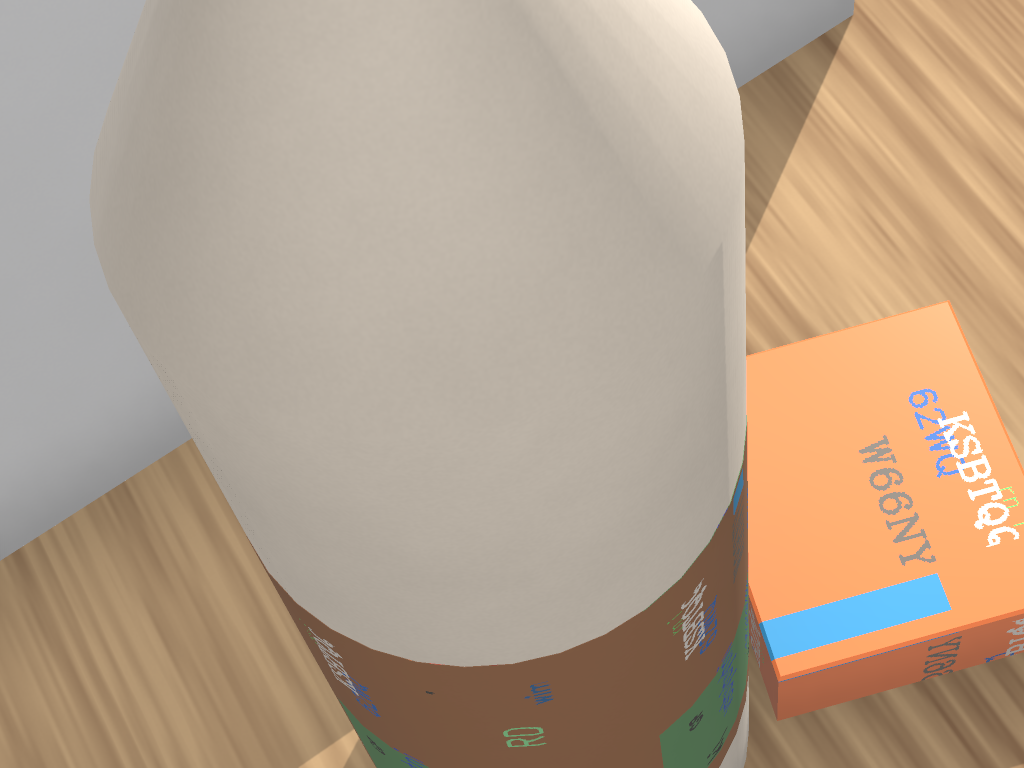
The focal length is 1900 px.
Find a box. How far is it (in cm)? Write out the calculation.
Position in the image: (879, 512)
Opposite edges: (825, 334), (921, 680)
Apparent size = √((921 - 825)² + (680 - 334)²) = 359 px
Actual size ≈ 8.6 cm
Distance from the camera = focal length × actual size / apparent size = 1900 × 8.6 / 359 = 45.5 cm
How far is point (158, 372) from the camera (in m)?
0.252
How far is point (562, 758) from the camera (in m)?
0.341
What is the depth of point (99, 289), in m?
0.438
